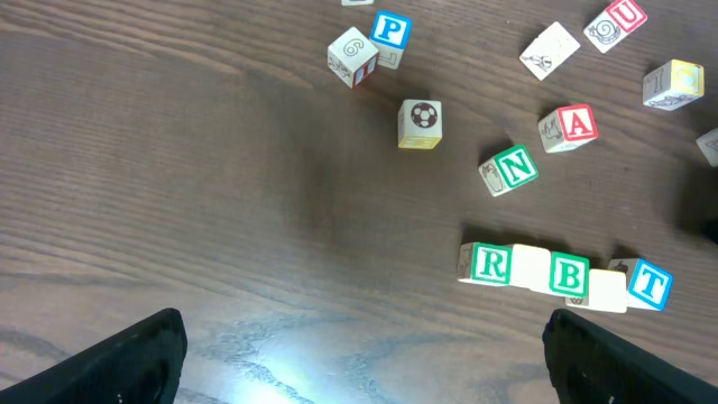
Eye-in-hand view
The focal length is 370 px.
Camera view: the blue-lettered cube located at x=393, y=24 left or right of the gripper?
=> Right
How far forward along the tool axis does the blue-lettered cube located at x=393, y=24 sit relative to the gripper's fingertips in inches?
=> 10.2 in
Is the gripper more to the left than the pale yellow-faced cube located at x=674, y=84 is? Yes or no?
=> Yes
Up or down, and how much, to bring the fingers in line with the blue-lettered cube located at x=393, y=24 in the wrist camera picture in inches?
=> Up 2.9 in
Approach-axis distance from fingertips to the pale yellow-faced cube located at x=674, y=84, please. (Unit: inches)
=> 9.9 in
My hand camera: how far up or down to the pale yellow-faced cube located at x=674, y=84 from my aim in inches?
=> Up 1.1 in
